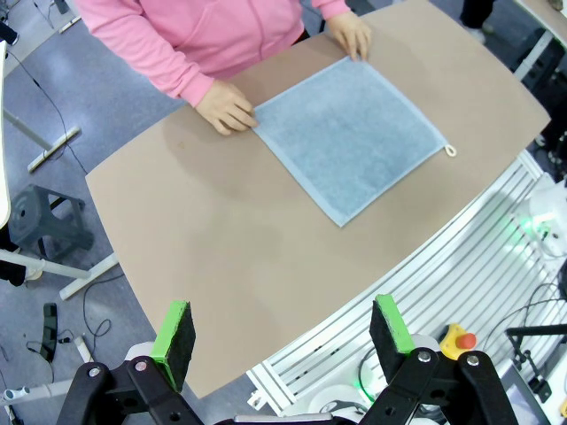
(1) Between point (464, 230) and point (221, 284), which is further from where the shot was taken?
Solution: The more distant is point (464, 230).
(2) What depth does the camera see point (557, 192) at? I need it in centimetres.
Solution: Around 64.1 cm.
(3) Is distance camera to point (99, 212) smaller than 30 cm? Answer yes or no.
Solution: no
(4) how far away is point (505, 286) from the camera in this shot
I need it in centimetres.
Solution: Point (505, 286) sits about 71.0 cm away.
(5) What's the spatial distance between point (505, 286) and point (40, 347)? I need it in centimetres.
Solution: It's about 224.0 cm.
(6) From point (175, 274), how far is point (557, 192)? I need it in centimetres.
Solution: 98.7 cm or so.
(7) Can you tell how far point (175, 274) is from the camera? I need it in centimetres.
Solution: 63.4 cm, roughly.
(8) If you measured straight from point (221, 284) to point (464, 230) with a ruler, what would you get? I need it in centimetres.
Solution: ~62.5 cm
